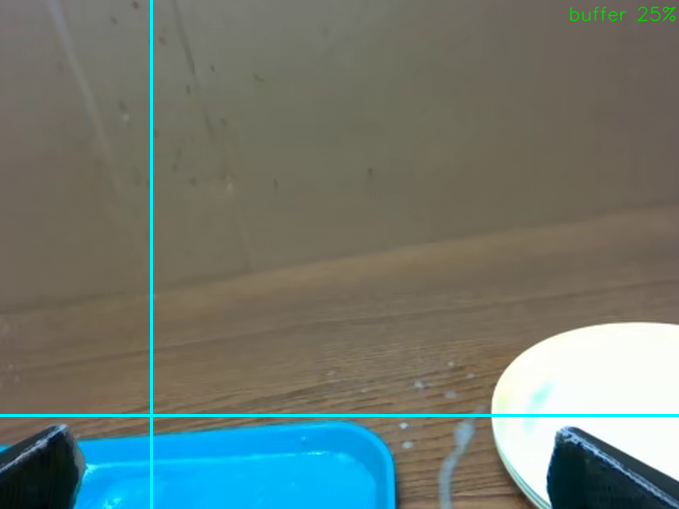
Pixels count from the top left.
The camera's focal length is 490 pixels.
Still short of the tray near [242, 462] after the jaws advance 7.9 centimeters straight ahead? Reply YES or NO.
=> YES
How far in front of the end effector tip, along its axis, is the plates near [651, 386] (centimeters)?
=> approximately 18.7 centimeters
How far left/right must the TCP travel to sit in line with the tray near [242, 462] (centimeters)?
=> 5.0 centimeters left
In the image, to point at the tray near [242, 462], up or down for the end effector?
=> down
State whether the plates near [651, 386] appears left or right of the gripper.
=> right
